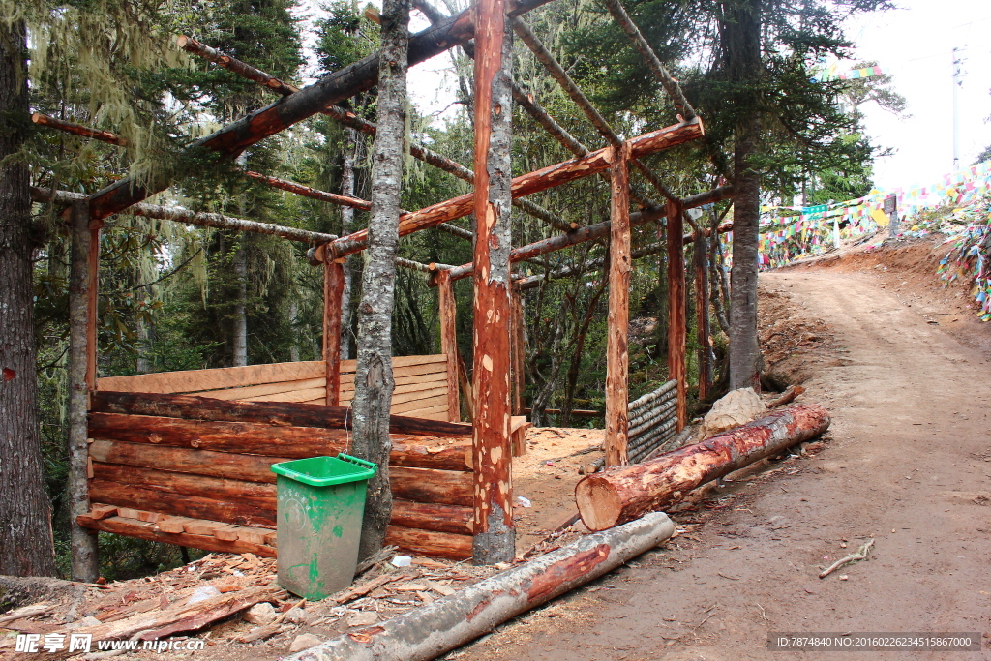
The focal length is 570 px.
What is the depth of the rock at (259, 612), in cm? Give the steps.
Edge pixels: (241, 613), (276, 613)
Physical size ~ 18.0 cm
Apparent size = 276 - 241 = 35 px
Distance = focal length * physical size / apparent size = 570 * 18.0 / 35 = 293.1 cm
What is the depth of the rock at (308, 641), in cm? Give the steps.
Edge pixels: (289, 649), (319, 638)
Physical size ~ 14.4 cm
Apparent size = sqrt((319 - 289)**2 + (649 - 638)**2) = 32 px
Distance = focal length * physical size / apparent size = 570 * 14.4 / 32 = 256.5 cm
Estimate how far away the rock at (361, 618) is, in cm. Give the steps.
Edge pixels: (347, 620), (378, 617)
Physical size ~ 15.2 cm
Apparent size = sqrt((378 - 347)**2 + (620 - 617)**2) = 31 px
Distance = focal length * physical size / apparent size = 570 * 15.2 / 31 = 279.5 cm
